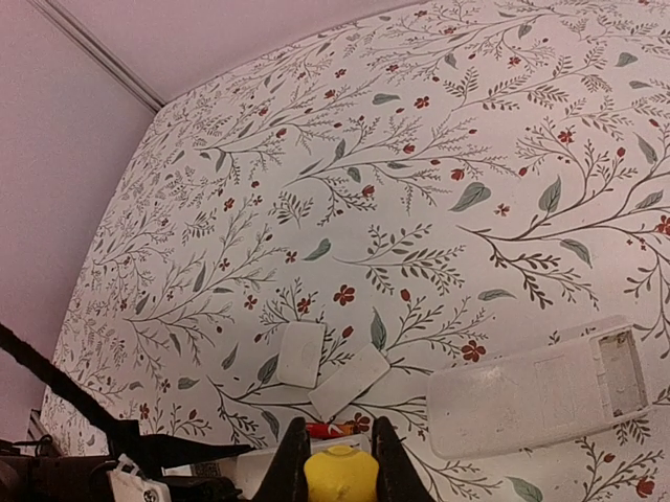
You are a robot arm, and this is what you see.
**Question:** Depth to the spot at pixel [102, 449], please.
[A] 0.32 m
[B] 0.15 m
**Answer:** [A]

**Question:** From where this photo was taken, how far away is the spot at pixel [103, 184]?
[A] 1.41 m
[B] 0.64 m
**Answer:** [B]

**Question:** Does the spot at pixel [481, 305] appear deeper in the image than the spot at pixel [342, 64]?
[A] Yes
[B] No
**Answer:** [B]

